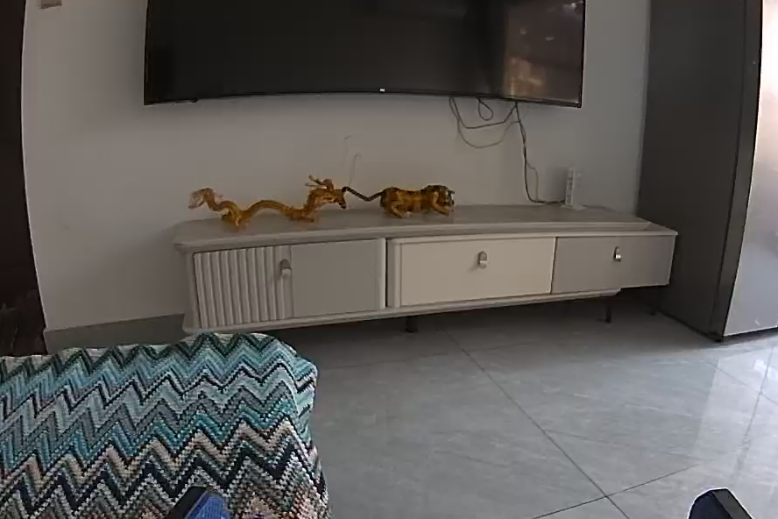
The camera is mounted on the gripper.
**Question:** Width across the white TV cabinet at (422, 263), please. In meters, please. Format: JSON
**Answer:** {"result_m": 0.32}

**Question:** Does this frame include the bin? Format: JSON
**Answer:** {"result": false}

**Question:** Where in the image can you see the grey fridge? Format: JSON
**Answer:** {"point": [753, 116]}

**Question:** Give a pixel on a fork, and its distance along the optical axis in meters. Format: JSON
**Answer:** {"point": null, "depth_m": null}

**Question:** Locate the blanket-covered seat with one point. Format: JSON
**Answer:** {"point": [37, 495]}

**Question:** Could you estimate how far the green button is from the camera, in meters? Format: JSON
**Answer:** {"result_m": null}

